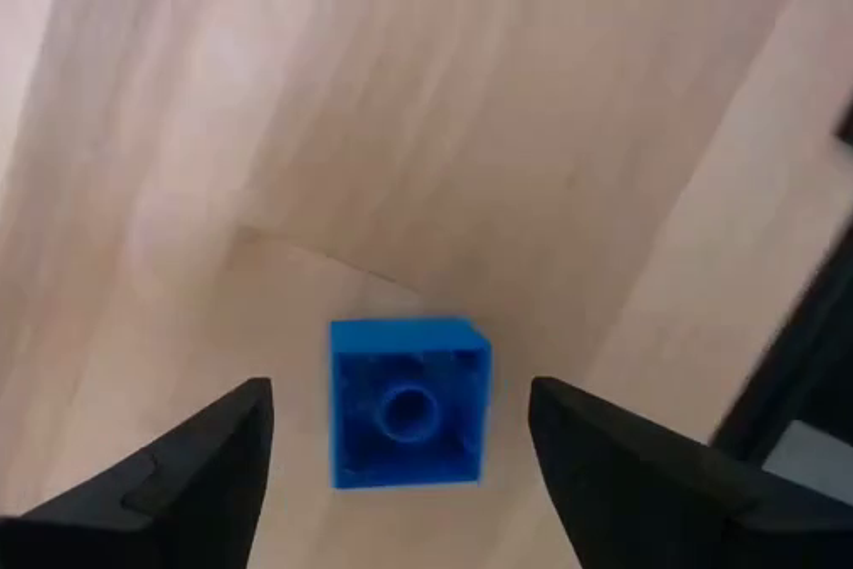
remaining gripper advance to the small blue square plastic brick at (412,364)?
Roughly 0.008 metres.
